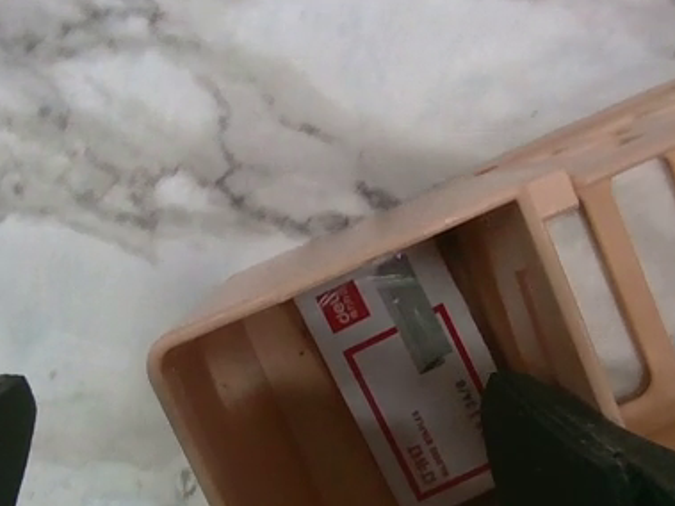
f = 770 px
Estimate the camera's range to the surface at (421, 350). around 201 mm
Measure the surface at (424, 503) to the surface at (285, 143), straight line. around 102 mm
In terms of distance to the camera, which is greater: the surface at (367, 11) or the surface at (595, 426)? the surface at (367, 11)
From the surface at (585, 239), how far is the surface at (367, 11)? around 82 mm
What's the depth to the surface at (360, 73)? around 202 mm
